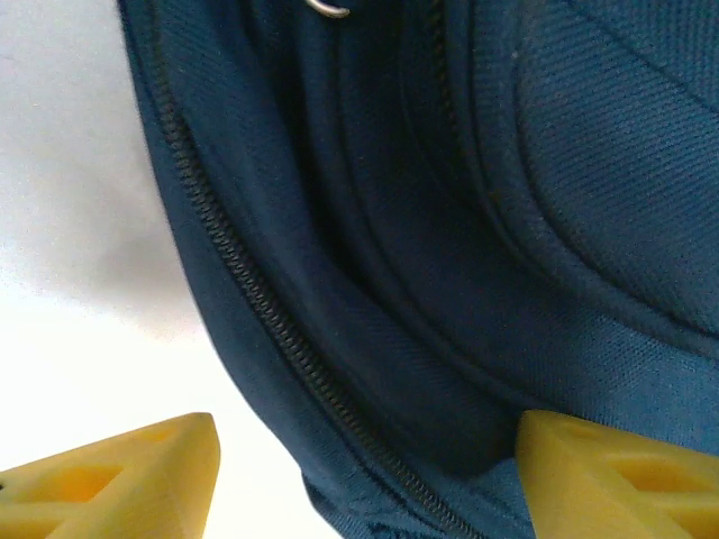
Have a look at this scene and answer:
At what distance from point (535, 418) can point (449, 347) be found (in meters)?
0.021

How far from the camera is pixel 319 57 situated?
3.18 inches

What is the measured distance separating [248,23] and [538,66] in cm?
5.1

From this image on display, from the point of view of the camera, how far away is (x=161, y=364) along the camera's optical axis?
12.3 centimetres

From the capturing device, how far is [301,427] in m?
0.095

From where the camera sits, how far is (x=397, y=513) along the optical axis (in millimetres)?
98

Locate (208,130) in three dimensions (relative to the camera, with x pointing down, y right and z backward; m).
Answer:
(-0.024, -0.027, -0.078)

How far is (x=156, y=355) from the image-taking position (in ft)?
0.400

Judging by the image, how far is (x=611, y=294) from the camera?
0.079 metres

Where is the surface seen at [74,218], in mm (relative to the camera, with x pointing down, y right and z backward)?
(-13, -71, -109)

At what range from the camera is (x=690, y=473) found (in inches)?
2.58

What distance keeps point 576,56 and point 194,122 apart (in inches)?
2.46

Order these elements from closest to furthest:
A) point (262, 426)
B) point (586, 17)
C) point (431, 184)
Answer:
point (586, 17) → point (431, 184) → point (262, 426)

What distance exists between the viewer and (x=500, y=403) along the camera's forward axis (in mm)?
96

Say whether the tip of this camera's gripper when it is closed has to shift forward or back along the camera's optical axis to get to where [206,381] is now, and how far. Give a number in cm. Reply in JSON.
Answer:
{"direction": "forward", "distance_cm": 3.4}

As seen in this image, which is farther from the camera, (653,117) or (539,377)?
(539,377)

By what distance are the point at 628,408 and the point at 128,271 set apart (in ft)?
0.403

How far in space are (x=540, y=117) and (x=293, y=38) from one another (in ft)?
0.153

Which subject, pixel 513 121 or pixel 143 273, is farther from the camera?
pixel 143 273

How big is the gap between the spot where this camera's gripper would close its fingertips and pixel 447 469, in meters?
0.020

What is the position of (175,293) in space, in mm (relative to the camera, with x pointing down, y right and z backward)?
(7, -50, -120)

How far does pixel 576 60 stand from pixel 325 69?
4.2 centimetres

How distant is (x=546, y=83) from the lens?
6.7 cm

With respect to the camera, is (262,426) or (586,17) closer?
(586,17)

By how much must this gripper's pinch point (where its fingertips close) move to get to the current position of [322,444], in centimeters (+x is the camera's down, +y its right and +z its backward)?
(0.3, -1.0, -0.1)

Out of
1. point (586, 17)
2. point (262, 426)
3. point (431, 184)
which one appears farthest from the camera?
point (262, 426)

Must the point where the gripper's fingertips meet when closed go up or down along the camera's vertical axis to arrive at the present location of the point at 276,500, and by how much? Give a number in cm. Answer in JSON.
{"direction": "down", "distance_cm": 4.1}
